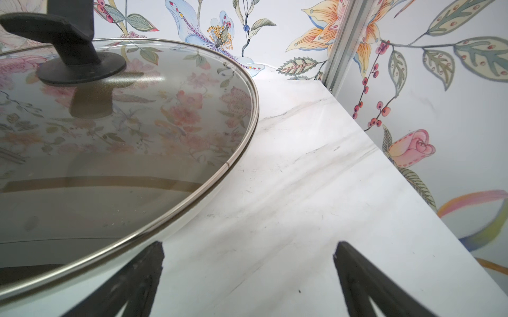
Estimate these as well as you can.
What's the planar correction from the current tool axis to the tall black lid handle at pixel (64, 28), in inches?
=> You'd move 4.9in to the left and 4.1in up.
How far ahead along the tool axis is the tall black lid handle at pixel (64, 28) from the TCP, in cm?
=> The tall black lid handle at pixel (64, 28): 7.8cm.
